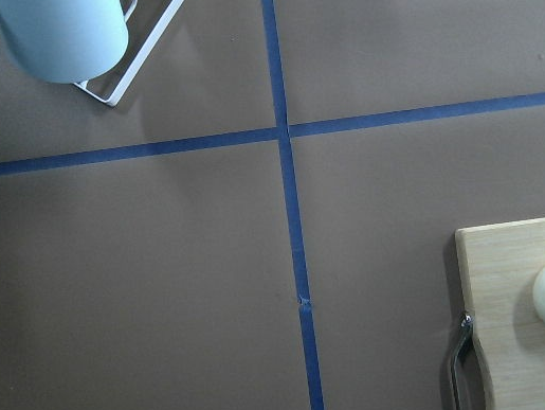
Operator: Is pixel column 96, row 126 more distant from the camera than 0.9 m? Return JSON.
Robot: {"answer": false}
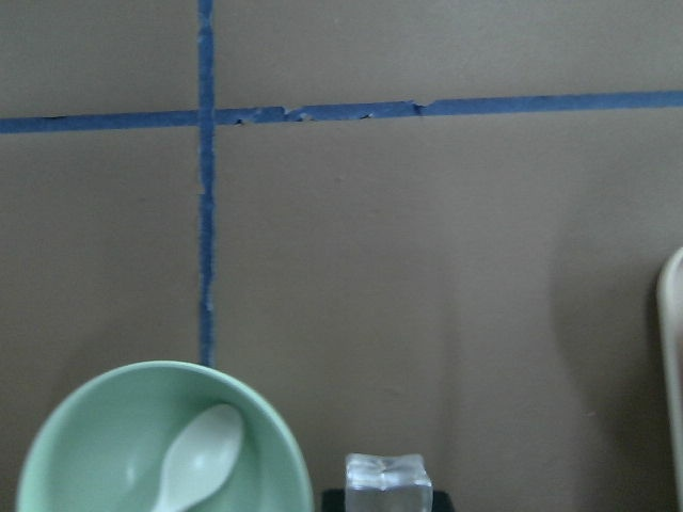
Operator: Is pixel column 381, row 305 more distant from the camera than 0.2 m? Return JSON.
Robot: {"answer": true}
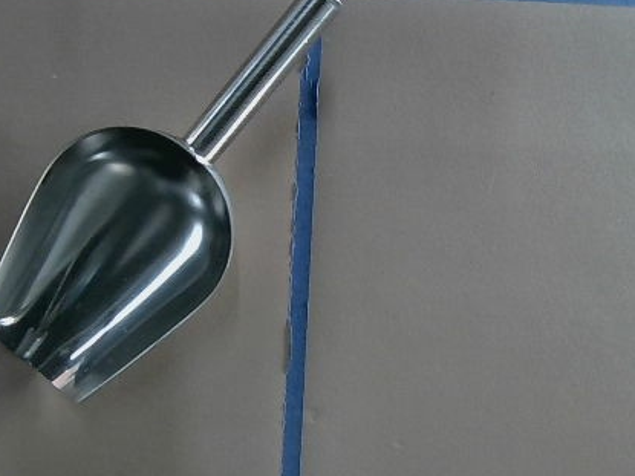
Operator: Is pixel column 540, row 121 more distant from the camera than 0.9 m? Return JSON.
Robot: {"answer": false}
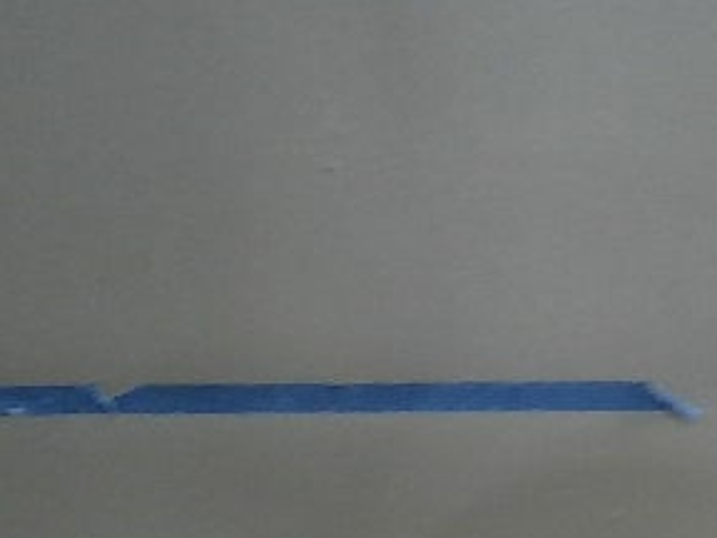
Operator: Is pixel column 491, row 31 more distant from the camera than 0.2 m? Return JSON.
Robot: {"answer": true}
